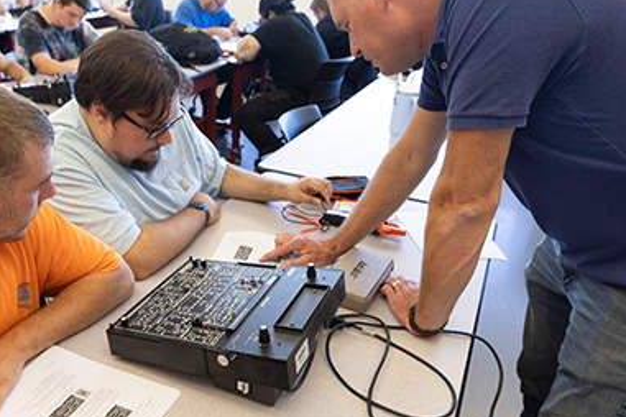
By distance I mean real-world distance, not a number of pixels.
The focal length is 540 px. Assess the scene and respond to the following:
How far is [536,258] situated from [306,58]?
9.08ft

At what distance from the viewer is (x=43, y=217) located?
1097 millimetres

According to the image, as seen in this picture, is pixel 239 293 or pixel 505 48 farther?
pixel 239 293

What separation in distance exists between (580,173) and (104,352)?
3.05 feet

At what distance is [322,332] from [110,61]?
2.73ft

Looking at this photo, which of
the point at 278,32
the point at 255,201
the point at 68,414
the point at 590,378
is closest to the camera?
the point at 68,414

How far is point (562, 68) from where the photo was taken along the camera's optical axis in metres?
0.92

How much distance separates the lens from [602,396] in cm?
104

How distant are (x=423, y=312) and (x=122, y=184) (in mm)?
850

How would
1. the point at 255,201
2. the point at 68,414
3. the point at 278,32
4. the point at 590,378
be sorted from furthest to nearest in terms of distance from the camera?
the point at 278,32
the point at 255,201
the point at 590,378
the point at 68,414

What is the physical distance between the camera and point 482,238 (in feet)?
3.28

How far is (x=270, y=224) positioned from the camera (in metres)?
1.65

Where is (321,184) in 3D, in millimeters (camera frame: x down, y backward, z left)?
(-66, -1705, -12)

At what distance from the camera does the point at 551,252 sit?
53.2 inches

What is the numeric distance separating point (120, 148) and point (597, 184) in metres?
1.07

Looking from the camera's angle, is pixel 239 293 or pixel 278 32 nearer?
pixel 239 293

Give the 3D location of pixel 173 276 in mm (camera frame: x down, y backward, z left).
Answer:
(152, -1137, 311)

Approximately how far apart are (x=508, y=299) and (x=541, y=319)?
1.48 meters

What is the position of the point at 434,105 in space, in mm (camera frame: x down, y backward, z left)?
(-225, -1308, -262)

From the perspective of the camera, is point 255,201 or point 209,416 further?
point 255,201

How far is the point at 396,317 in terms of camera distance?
4.03ft

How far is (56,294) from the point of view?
3.81 feet

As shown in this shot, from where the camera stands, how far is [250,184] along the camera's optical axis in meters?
1.78
